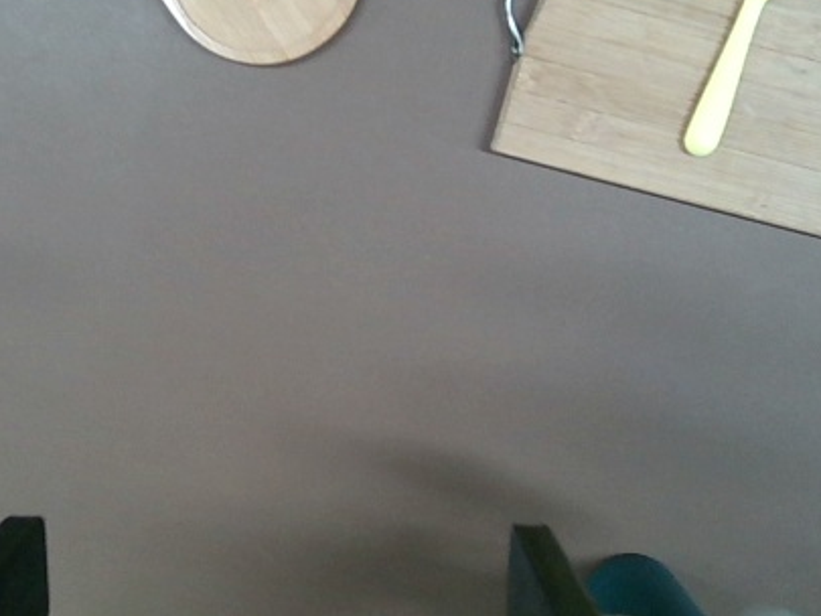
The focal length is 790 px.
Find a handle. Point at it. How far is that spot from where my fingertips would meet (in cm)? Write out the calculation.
Where the fingertips would meet: at (279, 567), depth ≈ 16.4 cm
Handle: at (708, 124), depth ≈ 51.9 cm
Forward = object depth - fingertip depth = 51.9 - 16.4 = 35.5 cm
Right of the fingertips ≈ 26.2 cm
Down from the fingertips ≈ -15.9 cm
Distance = sqrt(forward^2 + right^2 + down^2) = sqrt(35.5^2 + 26.2^2 + (-15.9)^2) = 46.9 cm
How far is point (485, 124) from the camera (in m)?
0.540
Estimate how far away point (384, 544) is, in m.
0.597
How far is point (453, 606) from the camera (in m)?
0.606
